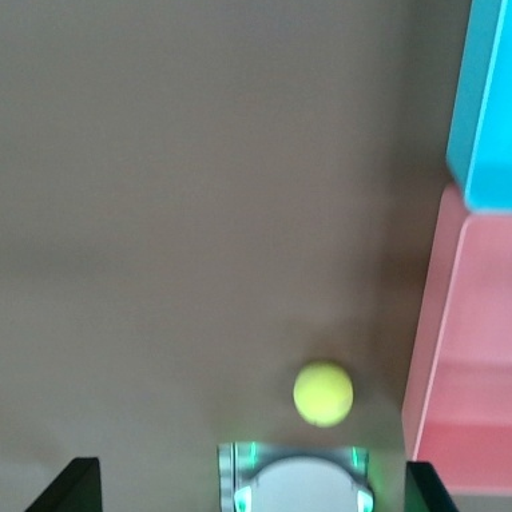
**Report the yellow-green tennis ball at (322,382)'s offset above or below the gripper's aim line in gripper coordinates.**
Shift 3.9 inches down.

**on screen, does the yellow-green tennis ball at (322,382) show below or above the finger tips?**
In the picture, the yellow-green tennis ball at (322,382) is above the finger tips.

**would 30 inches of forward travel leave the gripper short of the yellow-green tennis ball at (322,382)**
no

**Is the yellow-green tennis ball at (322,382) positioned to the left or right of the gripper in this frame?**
The answer is right.

